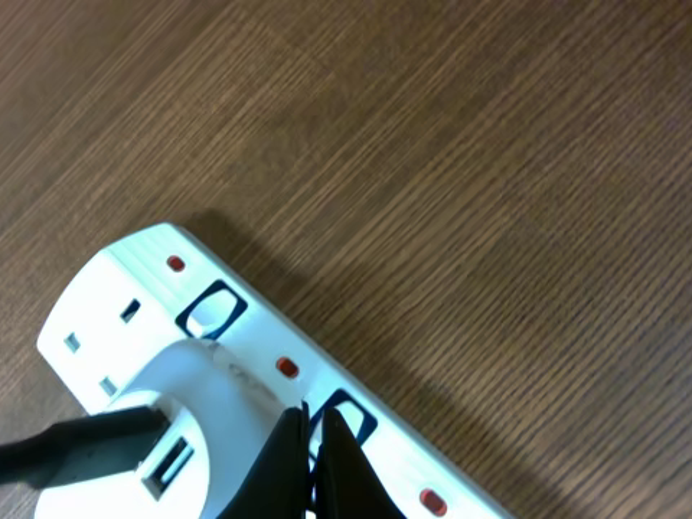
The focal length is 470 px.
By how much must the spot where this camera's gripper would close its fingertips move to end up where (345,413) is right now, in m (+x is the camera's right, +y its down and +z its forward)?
(0.007, 0.010, 0.041)

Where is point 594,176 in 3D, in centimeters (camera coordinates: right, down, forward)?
(7.8, -2.6, 15.2)

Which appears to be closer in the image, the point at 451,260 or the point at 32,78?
the point at 451,260

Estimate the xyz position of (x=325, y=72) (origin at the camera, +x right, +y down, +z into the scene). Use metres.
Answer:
(-0.008, -0.073, 0.183)

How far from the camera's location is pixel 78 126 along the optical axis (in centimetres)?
20.8

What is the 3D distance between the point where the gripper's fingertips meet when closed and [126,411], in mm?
42

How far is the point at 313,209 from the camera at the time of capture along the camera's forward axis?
173mm

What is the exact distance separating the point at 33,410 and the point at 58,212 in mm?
85

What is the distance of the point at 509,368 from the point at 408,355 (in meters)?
0.031

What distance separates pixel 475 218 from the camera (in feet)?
0.521

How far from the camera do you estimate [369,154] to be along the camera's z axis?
17.2 cm

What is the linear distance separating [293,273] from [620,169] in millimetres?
111

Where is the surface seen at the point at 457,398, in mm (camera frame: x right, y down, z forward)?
(35, 43, 148)

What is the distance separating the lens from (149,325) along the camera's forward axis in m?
0.150

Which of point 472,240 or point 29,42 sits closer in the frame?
point 472,240

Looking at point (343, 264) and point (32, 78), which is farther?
point (32, 78)

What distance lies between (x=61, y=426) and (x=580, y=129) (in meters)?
0.166

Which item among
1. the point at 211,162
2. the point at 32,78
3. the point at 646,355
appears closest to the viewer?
the point at 646,355

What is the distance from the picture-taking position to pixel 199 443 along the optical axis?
4.04 inches

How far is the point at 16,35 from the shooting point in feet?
0.760

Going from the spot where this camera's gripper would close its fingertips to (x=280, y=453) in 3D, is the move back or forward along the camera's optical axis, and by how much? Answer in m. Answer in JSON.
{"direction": "back", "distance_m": 0.024}

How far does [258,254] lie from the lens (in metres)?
0.174

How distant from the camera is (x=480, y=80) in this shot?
0.551ft

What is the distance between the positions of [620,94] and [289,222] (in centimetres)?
11.8

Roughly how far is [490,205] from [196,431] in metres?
0.114

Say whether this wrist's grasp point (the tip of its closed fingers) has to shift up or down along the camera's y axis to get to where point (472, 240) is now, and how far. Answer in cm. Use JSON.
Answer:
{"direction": "up", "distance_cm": 4.1}

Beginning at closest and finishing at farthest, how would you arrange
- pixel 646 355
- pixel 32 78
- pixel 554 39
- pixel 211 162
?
pixel 646 355, pixel 554 39, pixel 211 162, pixel 32 78
